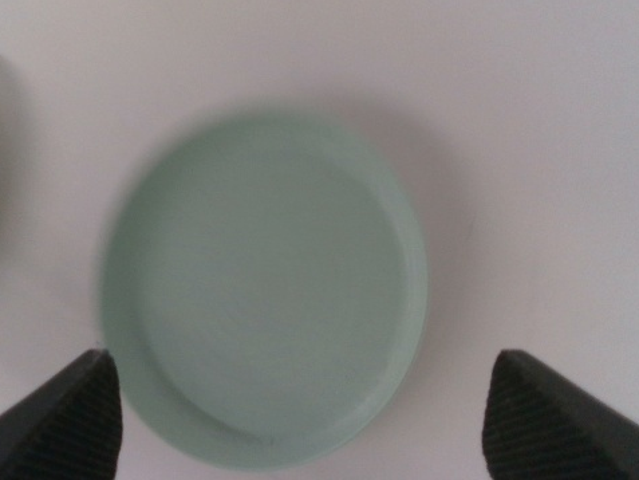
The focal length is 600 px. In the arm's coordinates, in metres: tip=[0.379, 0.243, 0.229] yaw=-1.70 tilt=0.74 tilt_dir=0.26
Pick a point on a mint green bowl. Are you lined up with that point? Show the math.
Mint green bowl: pixel (268, 287)
Going straight down, the gripper lands at: (420, 428)
Gap right in the image ≈ -0.080 m
Gap up in the image ≈ 0.076 m
Image right, in the arm's axes = (cos(yaw), sin(yaw)) = (cos(-1.70), sin(-1.70)) = (-0.129, -0.992)
Image up, in the arm's axes = (-sin(yaw), cos(yaw)) = (0.992, -0.129)
Move = gap right · image right + gap up · image up = -0.080 · (-0.129, -0.992) + 0.076 · (0.992, -0.129) = (0.086, 0.070) m
Target = tip + move = (0.379, 0.243) + (0.086, 0.070) = (0.465, 0.313) m
Length of the move = √(0.086² + 0.070²) = 0.111 m
Lined up (within 0.02 m)? 0.111 ≥ 0.02, so no
